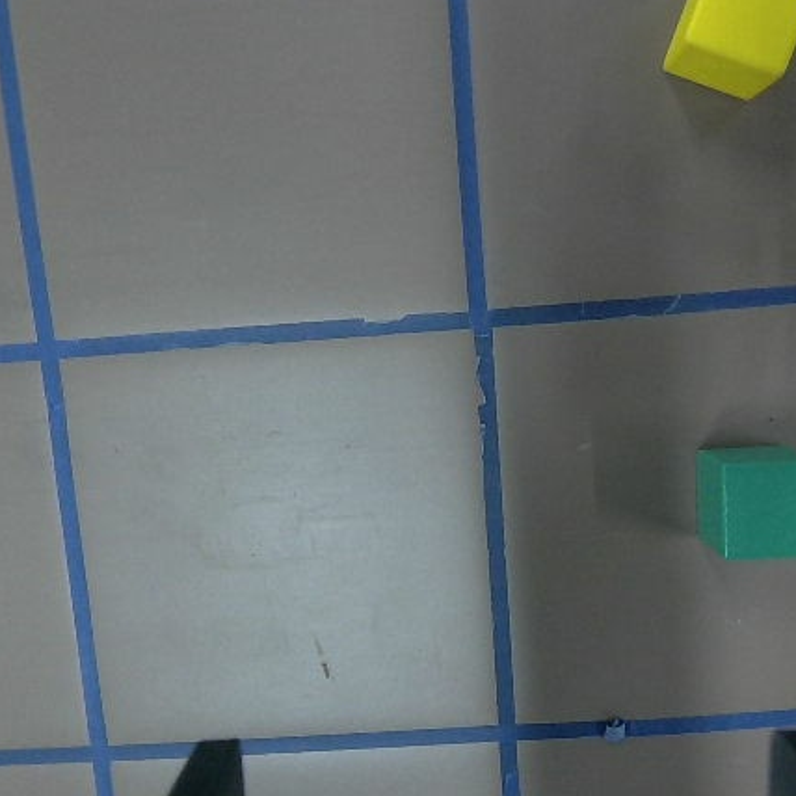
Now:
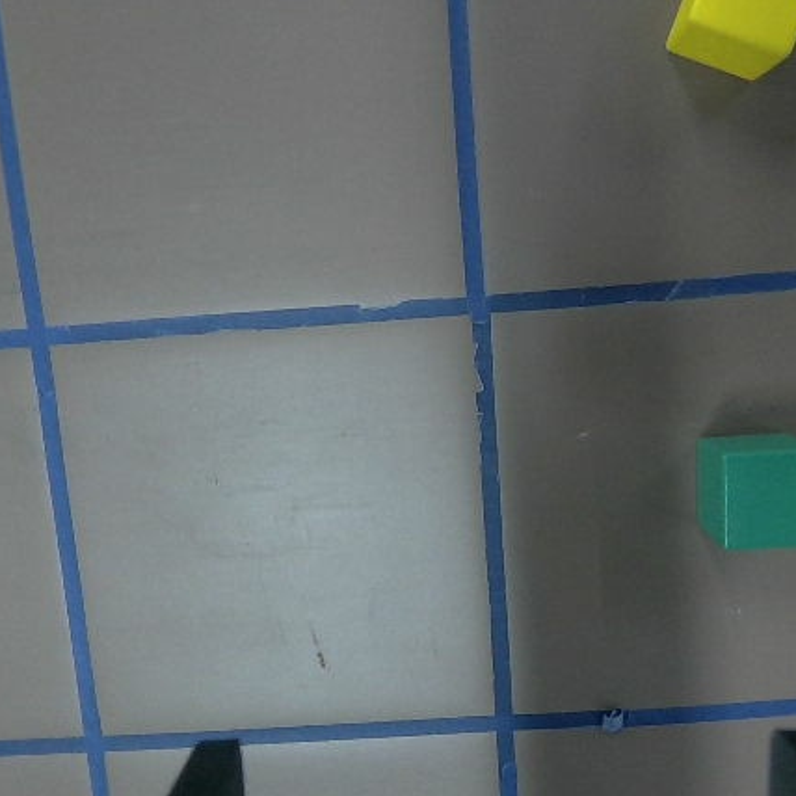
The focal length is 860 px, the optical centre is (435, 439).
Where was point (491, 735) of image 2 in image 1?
[494, 745]
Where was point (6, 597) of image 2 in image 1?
[14, 607]
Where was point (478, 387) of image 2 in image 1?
[481, 400]
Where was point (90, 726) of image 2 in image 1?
[96, 735]
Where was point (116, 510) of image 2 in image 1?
[123, 521]
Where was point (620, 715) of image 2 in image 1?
[622, 725]
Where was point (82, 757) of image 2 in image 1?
[88, 767]
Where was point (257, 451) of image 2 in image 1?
[263, 462]
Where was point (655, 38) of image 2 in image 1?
[652, 57]
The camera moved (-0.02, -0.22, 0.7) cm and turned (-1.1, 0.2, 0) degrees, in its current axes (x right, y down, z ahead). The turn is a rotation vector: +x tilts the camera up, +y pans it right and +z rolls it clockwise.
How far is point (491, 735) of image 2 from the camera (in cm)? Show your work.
Match in image 1: (494, 745)
Lens distortion: small
Without the rotation = (494, 745) rotated by (1.1, -0.2, 0) degrees = (491, 726)
Shift in y = 726 - 735 = -9 px, too small to triangulate
Depth ≈ 49.9 cm
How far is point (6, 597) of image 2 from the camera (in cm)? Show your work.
Match in image 1: (14, 607)
Lens distortion: small
Without the rotation = (14, 607) rotated by (1.1, -0.2, 0) degrees = (12, 590)
Shift in y = 590 - 597 = -7 px, too small to triangulate
Depth ≈ 49.3 cm
